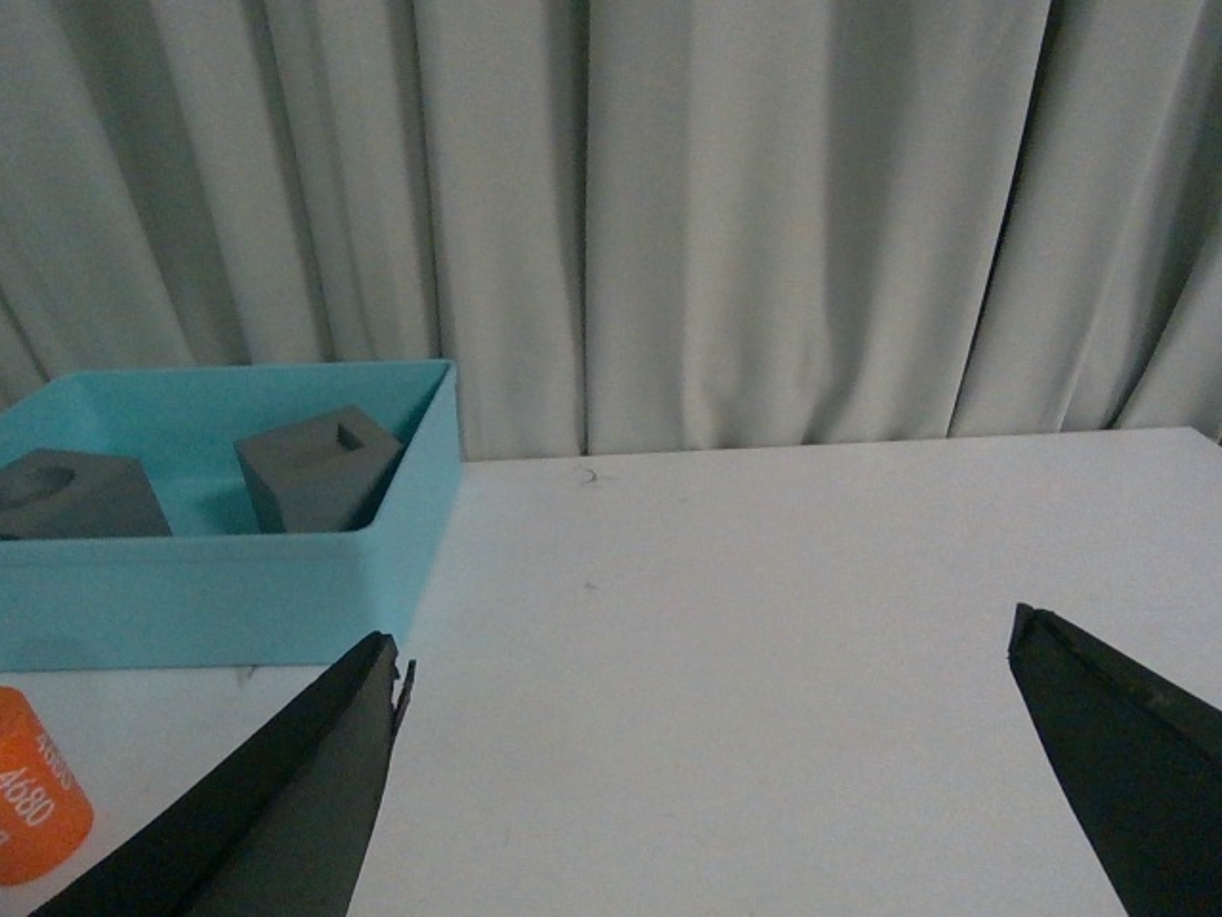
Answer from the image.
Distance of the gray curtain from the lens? 540 millimetres
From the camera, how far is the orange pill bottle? 339 millimetres
